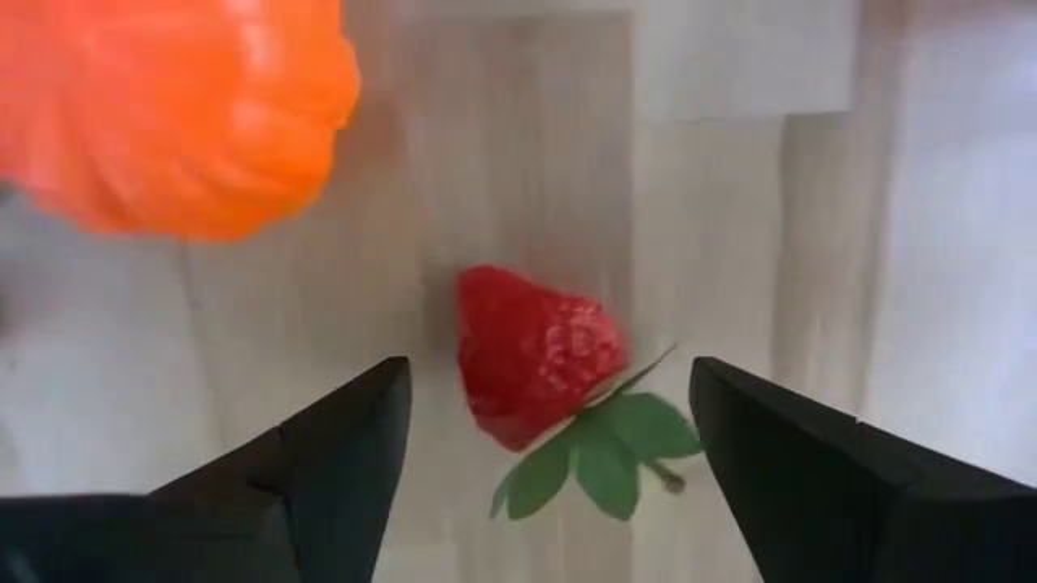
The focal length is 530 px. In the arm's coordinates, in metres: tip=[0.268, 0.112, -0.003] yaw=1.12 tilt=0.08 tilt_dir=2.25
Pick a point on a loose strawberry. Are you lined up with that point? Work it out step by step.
Loose strawberry: pixel (535, 357)
Spot straight below the gripper: (568, 380)
Error right in the picture ≈ -0.009 m
Error up in the picture ≈ 0.014 m
Picture right, in the arm's axes = (cos(yaw), sin(yaw)) = (cos(1.12), sin(1.12)) = (0.436, 0.900)
Picture up, in the arm's axes = (-sin(yaw), cos(yaw)) = (-0.900, 0.436)
Move = error right · picture right + error up · picture up = -0.009 · (0.436, 0.900) + 0.014 · (-0.900, 0.436) = (-0.017, -0.002) m
New position = tip + move = (0.268, 0.112) + (-0.017, -0.002) = (0.251, 0.110) m
Length of the move = √((-0.017)² + (-0.002)²) = 0.017 m
Lined up (within 0.02 m)? 0.017 < 0.02, so yes
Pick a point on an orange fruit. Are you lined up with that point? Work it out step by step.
Orange fruit: pixel (170, 107)
Spot straight below the gripper: (568, 380)
Error right in the picture ≈ -0.053 m
Error up in the picture ≈ 0.052 m
Picture right, in the arm's axes = (cos(yaw), sin(yaw)) = (cos(1.12), sin(1.12)) = (0.436, 0.900)
Picture up, in the arm's axes = (-sin(yaw), cos(yaw)) = (-0.900, 0.436)
Move = error right · picture right + error up · picture up = -0.053 · (0.436, 0.900) + 0.052 · (-0.900, 0.436) = (-0.070, -0.025) m
New position = tip + move = (0.268, 0.112) + (-0.070, -0.025) = (0.198, 0.087) m
Length of the move = √((-0.070)² + (-0.025)²) = 0.074 m
Lined up (within 0.02 m)? 0.074 ≥ 0.02, so no
